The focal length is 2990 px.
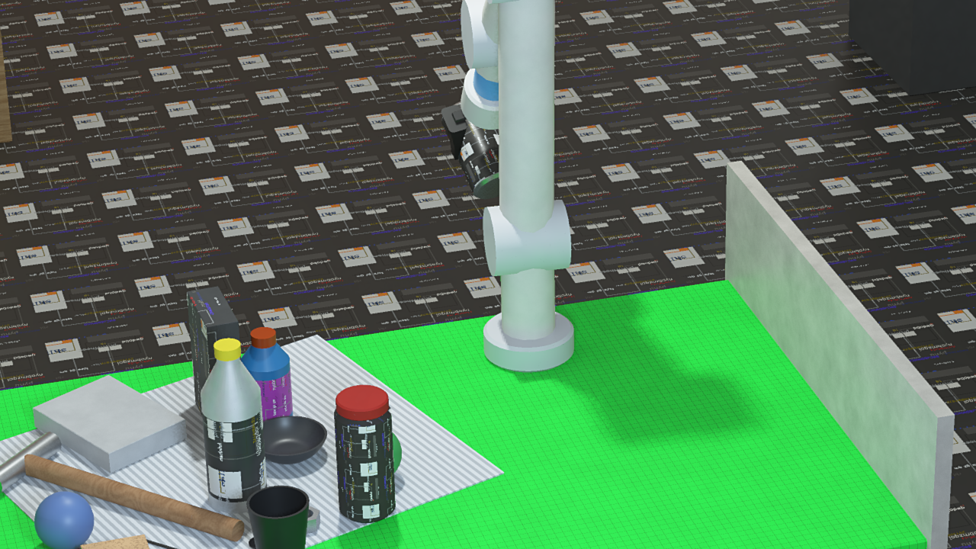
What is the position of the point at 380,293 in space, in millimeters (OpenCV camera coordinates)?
(-195, 34, 5387)

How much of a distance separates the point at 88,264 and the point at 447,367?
1.936m

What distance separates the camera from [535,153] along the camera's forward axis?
3571 millimetres

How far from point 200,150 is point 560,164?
0.721m

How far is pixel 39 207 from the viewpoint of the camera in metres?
5.736

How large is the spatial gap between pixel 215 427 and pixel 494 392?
42.7 cm

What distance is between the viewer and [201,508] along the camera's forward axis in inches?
133.04

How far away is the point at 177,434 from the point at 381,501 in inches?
12.33

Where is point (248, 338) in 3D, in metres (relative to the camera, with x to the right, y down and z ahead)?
(-0.421, 0.112, 5.248)

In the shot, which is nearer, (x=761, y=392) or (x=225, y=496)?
(x=225, y=496)

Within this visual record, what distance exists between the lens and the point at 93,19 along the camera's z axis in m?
6.567

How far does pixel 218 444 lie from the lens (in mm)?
3378

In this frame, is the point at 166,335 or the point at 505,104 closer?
the point at 505,104

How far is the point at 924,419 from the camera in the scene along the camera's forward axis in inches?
129.56

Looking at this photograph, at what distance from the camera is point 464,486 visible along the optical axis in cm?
345.8

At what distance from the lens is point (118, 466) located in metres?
3.506

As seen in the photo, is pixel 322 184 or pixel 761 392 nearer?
pixel 761 392
